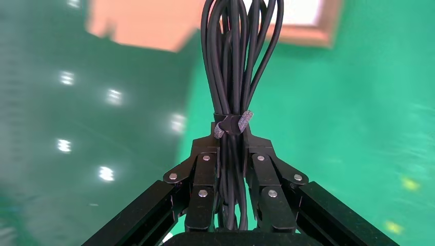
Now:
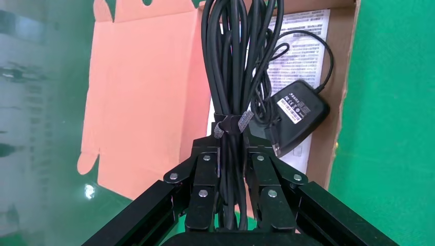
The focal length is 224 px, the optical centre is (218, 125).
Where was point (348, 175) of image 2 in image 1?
[384, 10]
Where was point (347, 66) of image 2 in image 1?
out of view
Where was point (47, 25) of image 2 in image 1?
out of view
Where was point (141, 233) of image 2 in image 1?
on the gripper
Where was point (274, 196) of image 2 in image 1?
on the gripper
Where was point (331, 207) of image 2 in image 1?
on the gripper
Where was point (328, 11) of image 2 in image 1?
out of view
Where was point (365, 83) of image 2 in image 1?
out of view
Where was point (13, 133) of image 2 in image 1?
[38, 34]
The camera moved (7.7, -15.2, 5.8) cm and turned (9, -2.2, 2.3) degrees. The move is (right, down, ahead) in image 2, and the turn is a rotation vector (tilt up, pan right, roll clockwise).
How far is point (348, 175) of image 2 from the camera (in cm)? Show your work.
In image 1: (384, 10)
Lens distortion: small
Without the rotation = (384, 10) rotated by (-9, 2.2, -2.3) degrees = (382, 43)
Parallax in y = 43 - 175 = -132 px
Pixels from centre = 43 - 125 = -82 px
Depth = (focal length * move down - pixels from centre * move ahead) / parallax = (224 * (-15.2) - (-82) * 5.8) / (-132) = (-3404.8 - (-475.6)) / (-132) = -2929.2 / (-132) = 22.2 cm
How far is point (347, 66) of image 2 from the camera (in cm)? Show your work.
In image 1: out of view, so can't triangulate
Depth by eye: about 20.9 cm
